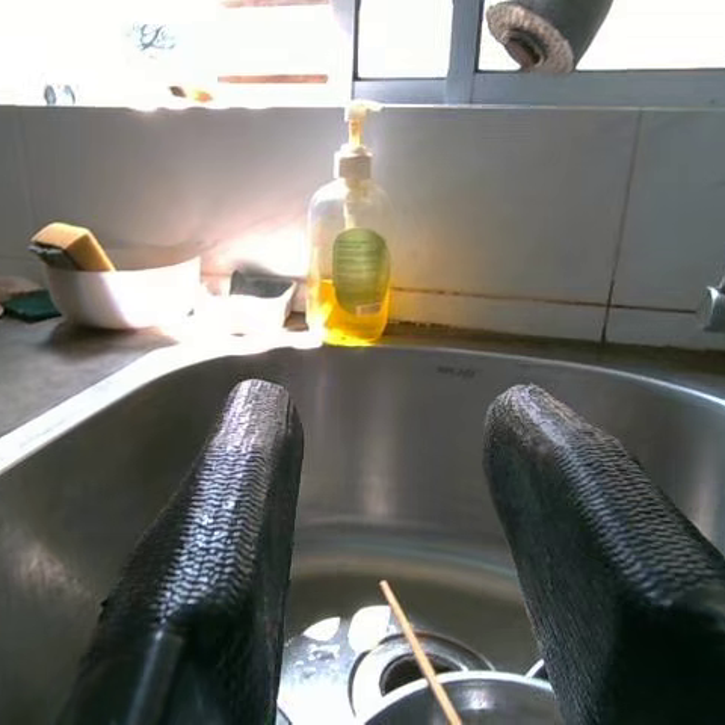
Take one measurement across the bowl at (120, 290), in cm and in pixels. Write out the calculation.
Real span ≈ 12.2 cm
Opposite edges: (50, 290), (198, 290)
Span in pixels = 198 - 50 = 148 px
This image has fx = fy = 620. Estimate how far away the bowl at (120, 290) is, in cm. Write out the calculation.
Distance from the camera = focal length · real span / span in pixels = 620 · 12.2 / 148 = 51.1 cm
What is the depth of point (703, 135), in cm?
46.1
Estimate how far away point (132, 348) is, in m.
0.49
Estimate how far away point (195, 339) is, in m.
0.51
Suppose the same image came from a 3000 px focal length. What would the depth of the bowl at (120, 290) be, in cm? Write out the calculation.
Distance from the camera = focal length · real span / span in pixels = 3000 · 12.2 / 148 = 247.3 cm
